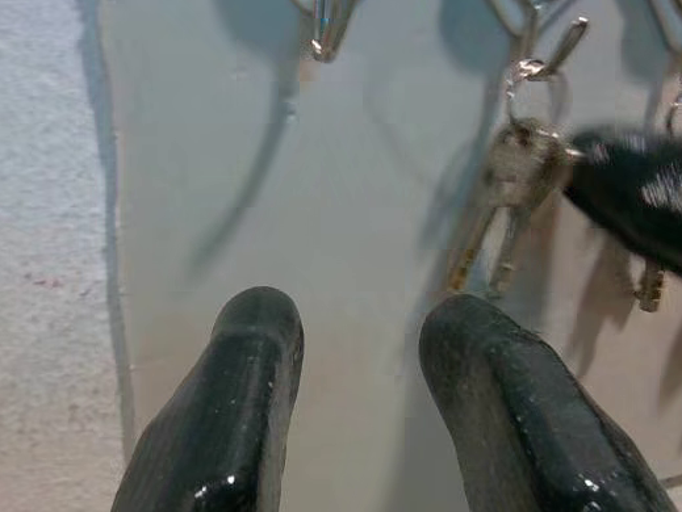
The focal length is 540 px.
The distance separating the keys @ [503, 185] and the point at [527, 366] is roughly 9.6 centimeters.
The keys @ [503, 185] appear at a camera distance of 15.8 centimeters.
Out of the point at [209, 418] and the point at [67, 449], closest to the camera is the point at [209, 418].
Comparing how far the point at [352, 369] and the point at [527, 366] are from the camera, the nearer is the point at [527, 366].
The photo places the point at [25, 252] at a depth of 12.9 centimeters.
